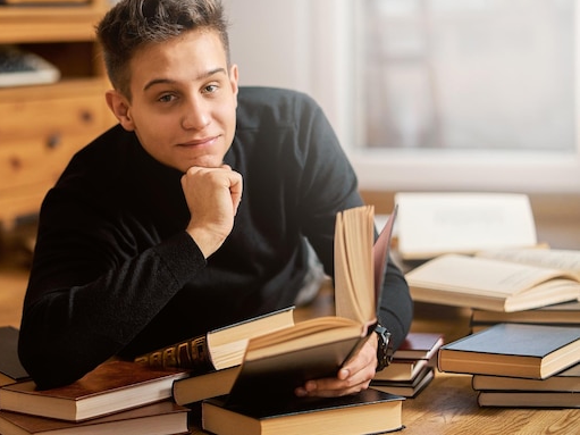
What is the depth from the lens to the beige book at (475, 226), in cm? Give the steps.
Edges: (396, 226), (535, 226)
Physical size parallel to the image plane ≈ 27.3 cm
Size in pixels = 535 − 396 = 139 px
Focal length ≈ 1740 px
Distance = focal length × physical size / size in pixels = 1740 × 27.3 / 139 = 341.7 cm
